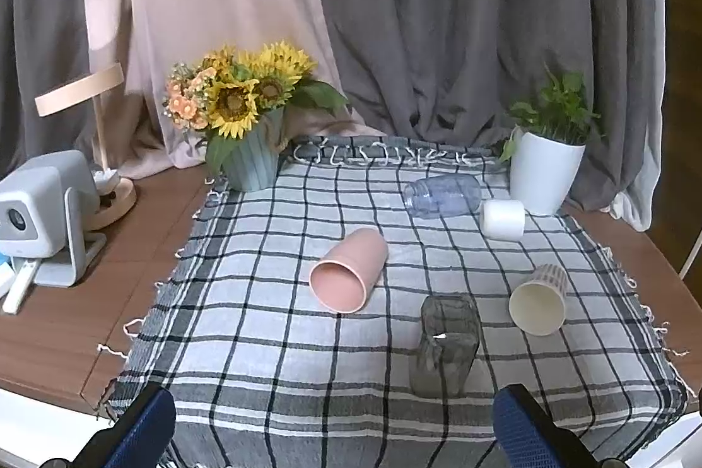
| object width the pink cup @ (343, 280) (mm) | 67 |
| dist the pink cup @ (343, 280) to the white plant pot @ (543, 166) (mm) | 426 |
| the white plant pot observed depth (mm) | 593 |
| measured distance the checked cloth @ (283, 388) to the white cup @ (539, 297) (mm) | 315 |
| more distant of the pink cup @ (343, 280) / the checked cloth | pink cup |
